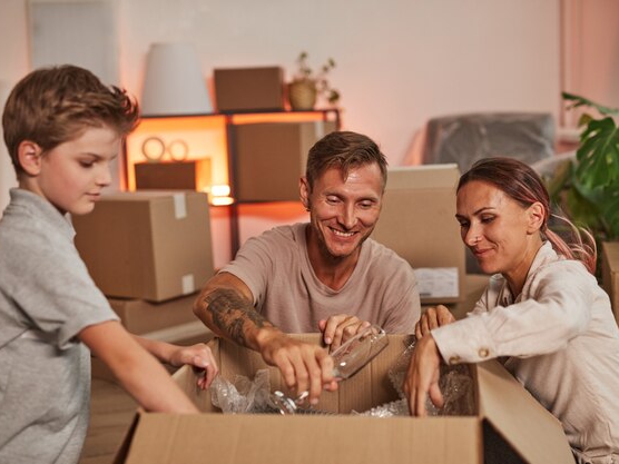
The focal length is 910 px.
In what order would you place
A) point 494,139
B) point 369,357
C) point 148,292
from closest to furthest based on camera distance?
point 369,357 → point 148,292 → point 494,139

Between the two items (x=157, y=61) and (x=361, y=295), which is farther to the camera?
(x=157, y=61)

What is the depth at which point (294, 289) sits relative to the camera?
202 centimetres

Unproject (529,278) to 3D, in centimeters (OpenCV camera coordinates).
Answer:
(37, 8, 152)

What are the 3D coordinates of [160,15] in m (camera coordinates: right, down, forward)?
(-0.84, -1.23, 5.20)

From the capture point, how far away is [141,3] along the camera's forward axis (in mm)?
5197

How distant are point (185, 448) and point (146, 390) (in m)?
0.12

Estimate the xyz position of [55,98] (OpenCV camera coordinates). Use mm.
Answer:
(-331, -174, 1194)

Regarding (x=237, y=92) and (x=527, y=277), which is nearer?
(x=527, y=277)

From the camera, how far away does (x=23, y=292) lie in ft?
3.79

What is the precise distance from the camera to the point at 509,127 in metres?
4.58

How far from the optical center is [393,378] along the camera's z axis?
148 centimetres

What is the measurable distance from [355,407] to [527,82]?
386cm

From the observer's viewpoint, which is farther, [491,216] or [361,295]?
[361,295]

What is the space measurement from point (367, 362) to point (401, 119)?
3778 millimetres

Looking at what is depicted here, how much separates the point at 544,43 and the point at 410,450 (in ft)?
14.5

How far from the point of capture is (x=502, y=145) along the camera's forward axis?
4.55 metres

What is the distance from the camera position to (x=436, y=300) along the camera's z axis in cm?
289

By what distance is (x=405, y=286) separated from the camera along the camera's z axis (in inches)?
79.4

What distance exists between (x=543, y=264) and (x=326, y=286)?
592 mm

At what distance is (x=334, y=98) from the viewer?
5003mm

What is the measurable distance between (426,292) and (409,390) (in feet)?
5.26

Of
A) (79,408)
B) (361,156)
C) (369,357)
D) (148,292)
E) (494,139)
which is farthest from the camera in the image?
(494,139)
